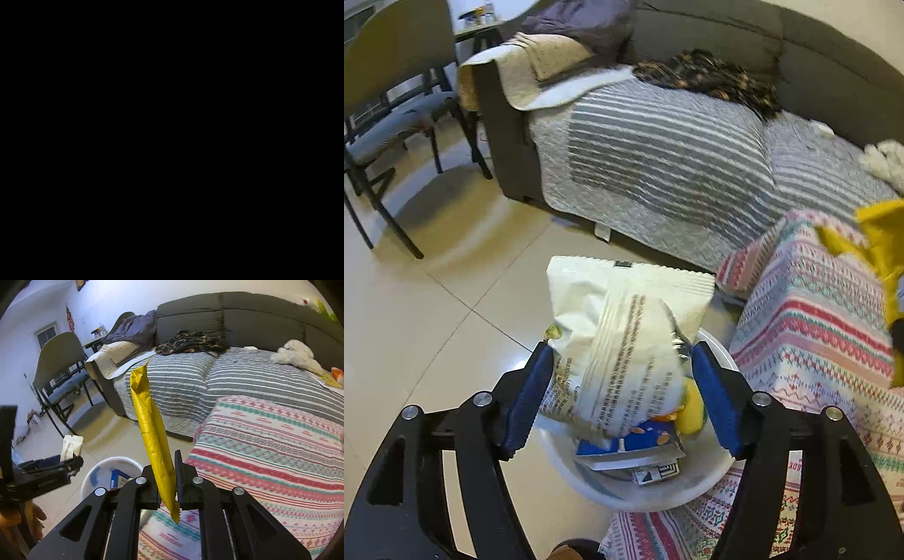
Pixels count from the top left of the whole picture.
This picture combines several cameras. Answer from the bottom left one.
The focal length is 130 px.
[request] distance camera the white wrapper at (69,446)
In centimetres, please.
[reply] 17.3 centimetres
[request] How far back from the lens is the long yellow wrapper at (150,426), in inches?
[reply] 3.2 inches
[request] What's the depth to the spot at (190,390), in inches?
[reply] 17.9 inches
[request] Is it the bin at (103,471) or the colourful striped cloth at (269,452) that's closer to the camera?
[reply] the colourful striped cloth
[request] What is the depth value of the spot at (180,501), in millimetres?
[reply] 65 millimetres
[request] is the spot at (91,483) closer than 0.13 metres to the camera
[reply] no
